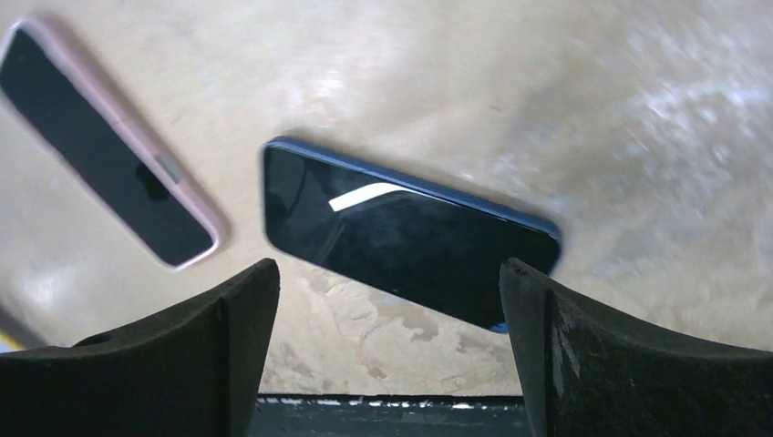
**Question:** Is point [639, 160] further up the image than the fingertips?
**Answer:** Yes.

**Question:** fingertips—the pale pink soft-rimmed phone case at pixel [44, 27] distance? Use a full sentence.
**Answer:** The gap from the gripper tips to the pale pink soft-rimmed phone case is around 21.3 centimetres.

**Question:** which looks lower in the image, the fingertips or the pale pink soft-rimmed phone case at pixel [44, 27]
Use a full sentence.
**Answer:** The fingertips are lower in the image.

